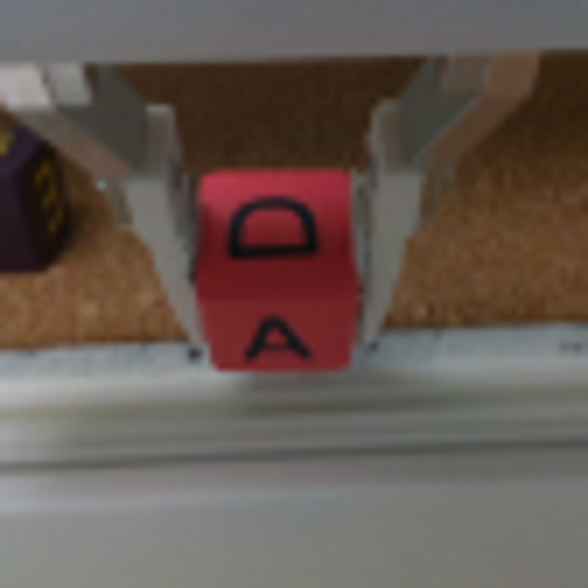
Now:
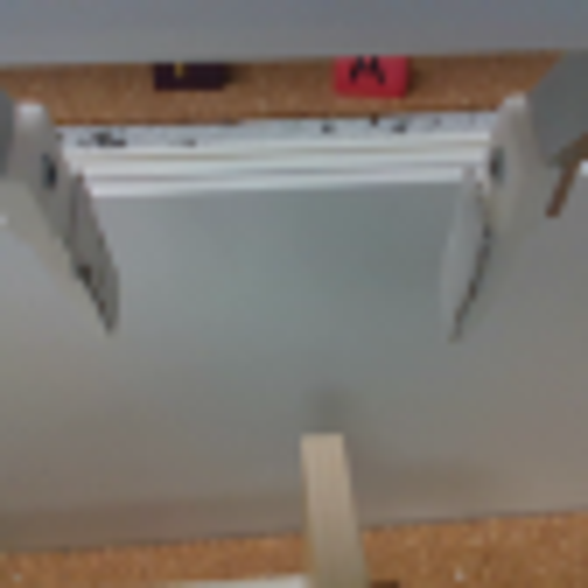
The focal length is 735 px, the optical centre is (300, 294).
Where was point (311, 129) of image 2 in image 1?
[162, 360]
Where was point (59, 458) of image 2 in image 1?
out of view
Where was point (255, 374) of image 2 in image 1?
out of view
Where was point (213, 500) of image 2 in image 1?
out of view
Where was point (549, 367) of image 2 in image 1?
out of view
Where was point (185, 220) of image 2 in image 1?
out of view
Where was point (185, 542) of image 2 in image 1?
out of view
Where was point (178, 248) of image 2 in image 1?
out of view
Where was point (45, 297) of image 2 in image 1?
out of view
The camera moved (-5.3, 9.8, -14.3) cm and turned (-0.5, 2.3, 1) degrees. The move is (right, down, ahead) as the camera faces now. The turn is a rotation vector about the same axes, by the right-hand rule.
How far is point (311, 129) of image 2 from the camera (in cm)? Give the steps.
Match in image 1: (162, 360)
Lens distortion: small
Without the rotation = (162, 360) rotated by (0.5, -2.3, -1) degrees = (132, 357)
Parallax in y = 357 − 129 = 228 px
Pixels from centre = 357 − 294 = 63 px
Depth = (focal length × move down − pixels from centre × move ahead) ÷ parallax = (735 × 9.8 − 63 × (-14.3)) ÷ 228 = (7203 − (-900.9)) ÷ 228 = 8103.9 ÷ 228 = 35.5 cm
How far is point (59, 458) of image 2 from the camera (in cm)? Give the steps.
Match in image 1: out of view, so can't triangulate
Estimated depth ≈ 40.0 cm
